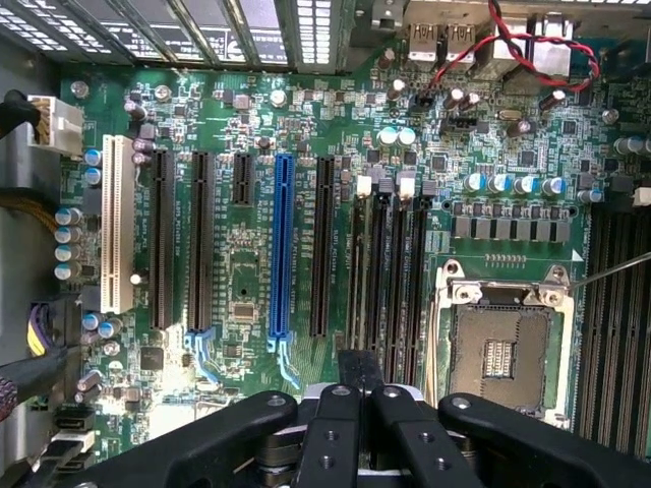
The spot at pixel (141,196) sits 20.0 cm from the camera.
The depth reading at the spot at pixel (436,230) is 20.5 cm.
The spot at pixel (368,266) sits 20.3 cm from the camera.
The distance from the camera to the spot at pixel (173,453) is 8.0 cm.
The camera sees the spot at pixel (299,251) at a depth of 20.4 cm.
